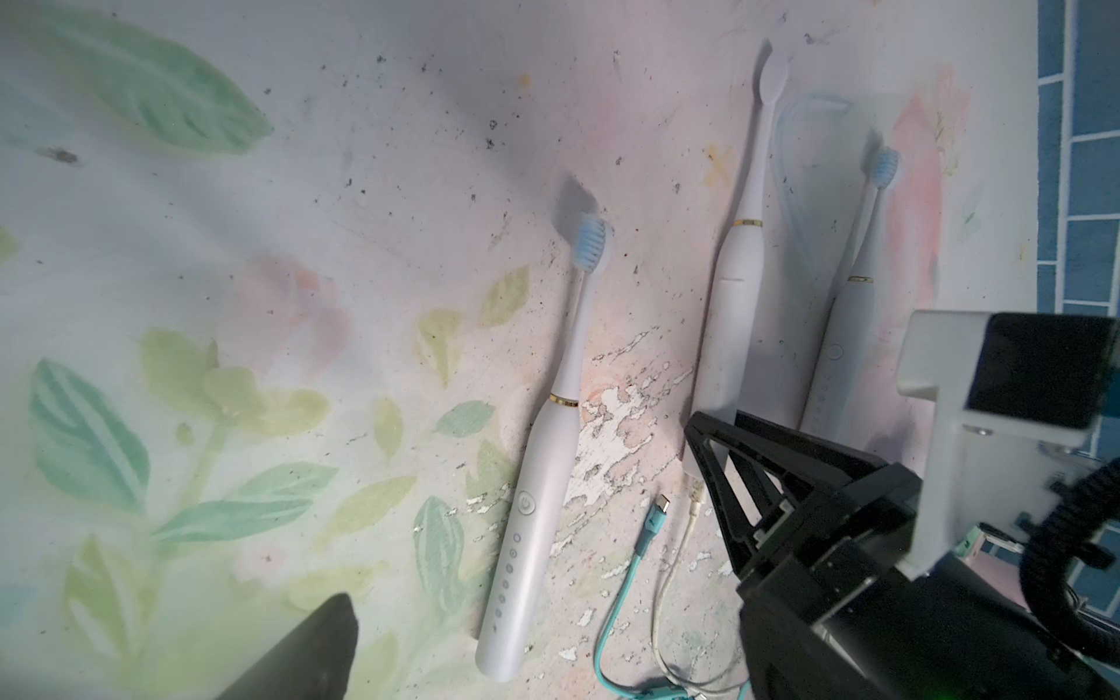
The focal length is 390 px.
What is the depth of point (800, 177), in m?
0.23
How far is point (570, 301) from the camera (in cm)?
18.5
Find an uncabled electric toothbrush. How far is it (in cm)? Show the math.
Pixel: (554, 436)
Edge pixels: (527, 443), (575, 455)
Size in pixels = √((575 − 527)² + (455 − 443)²) = 49 px
True size ≈ 2.3 cm
Depth = focal length × true size ÷ size in pixels = 390 × 2.3 ÷ 49 = 18.3 cm
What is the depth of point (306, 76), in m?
0.12
